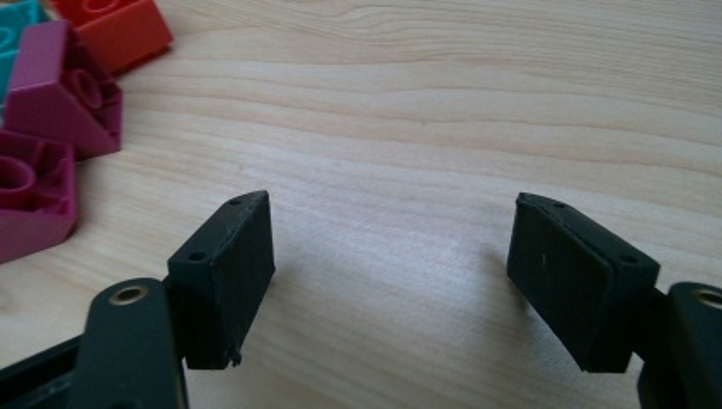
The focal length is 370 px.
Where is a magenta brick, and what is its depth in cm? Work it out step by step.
Pixel: (63, 103)
Opposite edges: (62, 141), (68, 23)
Apparent span = sqrt((68 - 62)^2 + (141 - 23)^2) = 118 px
Actual span ≈ 3.8 cm
Depth = focal length * actual span / apparent span = 370 * 3.8 / 118 = 11.9 cm
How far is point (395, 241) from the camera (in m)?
0.112
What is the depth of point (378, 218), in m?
0.115
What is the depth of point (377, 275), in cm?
10.7
